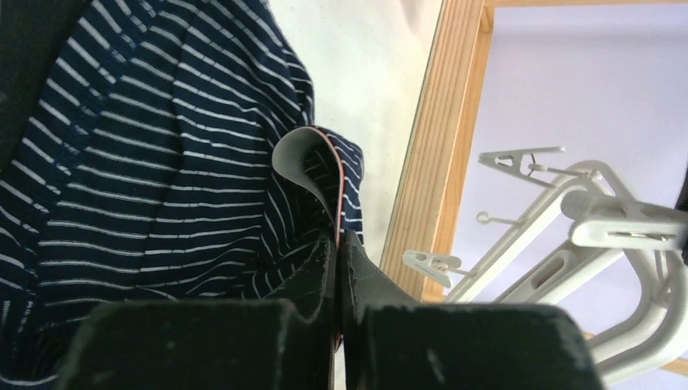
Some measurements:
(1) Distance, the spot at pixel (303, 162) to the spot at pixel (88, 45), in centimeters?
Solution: 9.4
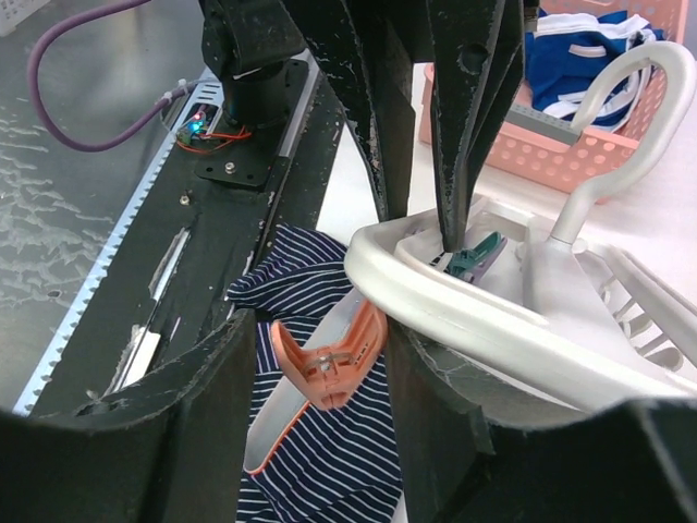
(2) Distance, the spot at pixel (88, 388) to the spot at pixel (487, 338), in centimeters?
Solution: 31.9
